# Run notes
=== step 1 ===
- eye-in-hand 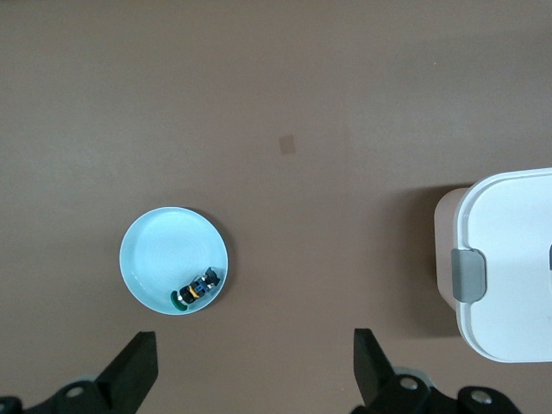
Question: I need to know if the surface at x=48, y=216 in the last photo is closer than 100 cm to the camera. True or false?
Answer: true

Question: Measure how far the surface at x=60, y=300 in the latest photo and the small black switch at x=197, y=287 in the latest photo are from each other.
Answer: 27.0 cm

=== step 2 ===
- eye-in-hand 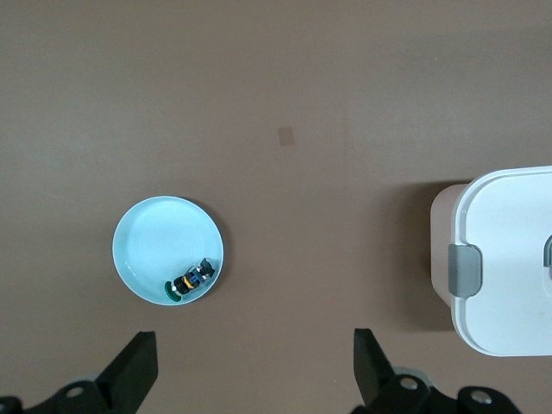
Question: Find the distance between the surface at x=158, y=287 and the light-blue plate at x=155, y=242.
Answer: 8.0 cm

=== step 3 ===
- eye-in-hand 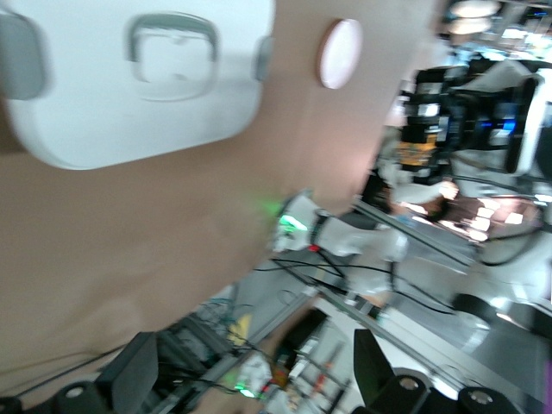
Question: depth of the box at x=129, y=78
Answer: 35.8 cm

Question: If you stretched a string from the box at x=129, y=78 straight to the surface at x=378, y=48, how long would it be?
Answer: 102.4 cm

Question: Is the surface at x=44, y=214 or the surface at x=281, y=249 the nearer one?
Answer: the surface at x=44, y=214

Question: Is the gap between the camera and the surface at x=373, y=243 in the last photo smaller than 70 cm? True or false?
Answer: false

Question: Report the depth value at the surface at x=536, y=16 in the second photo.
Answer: 51.1 cm

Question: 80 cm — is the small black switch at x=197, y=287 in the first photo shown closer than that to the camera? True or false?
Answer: true

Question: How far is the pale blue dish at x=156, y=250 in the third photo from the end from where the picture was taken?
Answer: 57.6 cm

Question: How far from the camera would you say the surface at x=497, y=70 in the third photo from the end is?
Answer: 51.9 cm

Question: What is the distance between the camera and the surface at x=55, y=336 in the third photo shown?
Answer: 63.4 cm

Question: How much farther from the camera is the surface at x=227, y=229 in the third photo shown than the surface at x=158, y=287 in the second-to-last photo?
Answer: 36.2 cm

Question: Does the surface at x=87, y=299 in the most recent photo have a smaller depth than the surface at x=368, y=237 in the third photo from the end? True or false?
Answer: false

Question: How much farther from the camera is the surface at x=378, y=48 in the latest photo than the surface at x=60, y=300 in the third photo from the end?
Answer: 55.0 cm

